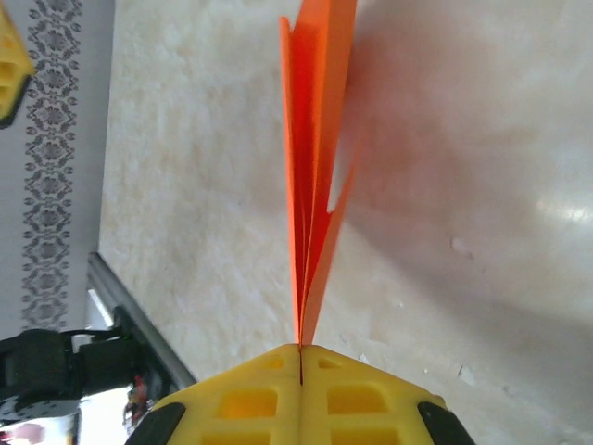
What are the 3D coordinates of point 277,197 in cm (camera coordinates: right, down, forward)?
(-1.3, -2.0, 25.1)

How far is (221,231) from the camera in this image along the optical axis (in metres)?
0.309

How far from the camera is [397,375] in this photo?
0.582 feet

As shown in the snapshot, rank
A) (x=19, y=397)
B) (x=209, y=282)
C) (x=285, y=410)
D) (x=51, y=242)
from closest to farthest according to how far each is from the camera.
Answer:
(x=285, y=410) → (x=209, y=282) → (x=19, y=397) → (x=51, y=242)

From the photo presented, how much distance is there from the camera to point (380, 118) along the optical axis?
18.6cm

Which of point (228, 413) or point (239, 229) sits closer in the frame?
point (228, 413)

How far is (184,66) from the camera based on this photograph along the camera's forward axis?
36.9cm

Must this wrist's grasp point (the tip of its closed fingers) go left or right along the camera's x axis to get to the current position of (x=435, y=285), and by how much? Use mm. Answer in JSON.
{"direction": "right", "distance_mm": 62}

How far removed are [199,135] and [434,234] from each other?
0.821 feet

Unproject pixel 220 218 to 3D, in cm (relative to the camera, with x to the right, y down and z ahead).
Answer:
(-6.4, -0.7, 31.0)

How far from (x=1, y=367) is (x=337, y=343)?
357mm

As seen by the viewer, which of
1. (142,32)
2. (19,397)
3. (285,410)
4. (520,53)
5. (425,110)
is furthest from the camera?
(142,32)

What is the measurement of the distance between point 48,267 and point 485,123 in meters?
0.738

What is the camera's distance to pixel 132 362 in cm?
43.7

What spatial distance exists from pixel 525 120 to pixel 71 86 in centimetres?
69.0

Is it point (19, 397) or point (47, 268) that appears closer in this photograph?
point (19, 397)

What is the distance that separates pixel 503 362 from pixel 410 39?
0.148 m

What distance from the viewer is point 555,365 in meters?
0.128

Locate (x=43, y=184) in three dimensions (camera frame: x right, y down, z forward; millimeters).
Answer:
(-433, -72, 615)

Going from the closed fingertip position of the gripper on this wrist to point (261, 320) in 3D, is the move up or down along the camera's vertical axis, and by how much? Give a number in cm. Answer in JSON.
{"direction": "down", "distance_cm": 3.3}

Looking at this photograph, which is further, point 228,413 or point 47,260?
point 47,260

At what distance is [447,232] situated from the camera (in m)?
0.159

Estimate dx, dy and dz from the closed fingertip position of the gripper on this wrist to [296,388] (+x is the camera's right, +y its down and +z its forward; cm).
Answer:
(-0.1, -0.5, -2.5)

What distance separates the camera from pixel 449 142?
158 millimetres

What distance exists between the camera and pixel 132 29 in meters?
0.500

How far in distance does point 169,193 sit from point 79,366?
217 mm

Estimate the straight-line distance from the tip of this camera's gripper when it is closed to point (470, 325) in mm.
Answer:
92
